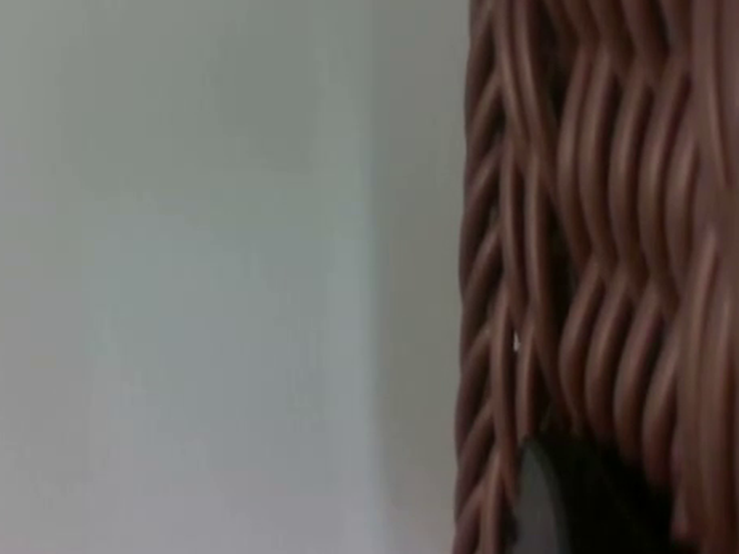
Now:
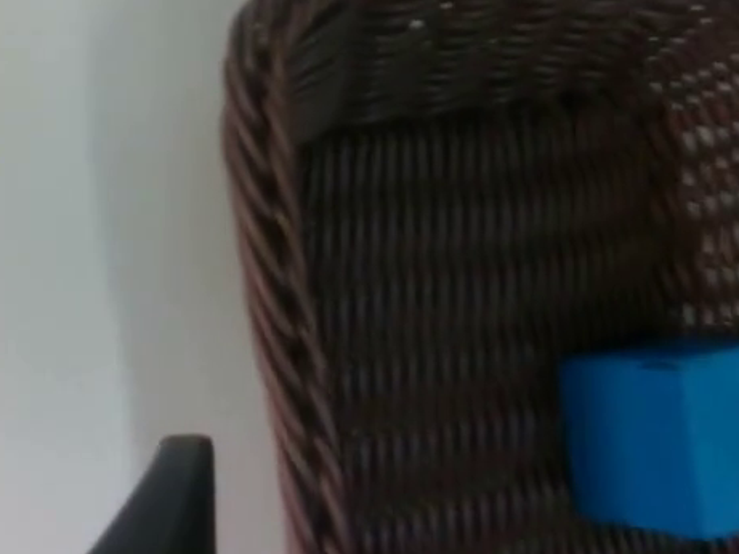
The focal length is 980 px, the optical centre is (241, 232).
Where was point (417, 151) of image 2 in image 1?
out of view
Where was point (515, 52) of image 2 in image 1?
out of view
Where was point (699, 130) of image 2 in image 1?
out of view
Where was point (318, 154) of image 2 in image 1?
out of view
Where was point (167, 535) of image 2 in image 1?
on the gripper
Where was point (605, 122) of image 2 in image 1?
out of view
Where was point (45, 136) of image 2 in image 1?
out of view
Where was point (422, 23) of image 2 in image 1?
out of view
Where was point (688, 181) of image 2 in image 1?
out of view
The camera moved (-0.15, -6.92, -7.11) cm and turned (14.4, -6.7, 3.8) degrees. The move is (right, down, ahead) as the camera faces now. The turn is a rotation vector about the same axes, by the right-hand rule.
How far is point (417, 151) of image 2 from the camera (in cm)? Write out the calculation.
Same point in image 1: out of view, so can't triangulate
Depth by eye ~ 31.3 cm
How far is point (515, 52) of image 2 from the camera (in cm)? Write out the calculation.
Same point in image 1: out of view, so can't triangulate
Depth by eye ~ 28.7 cm
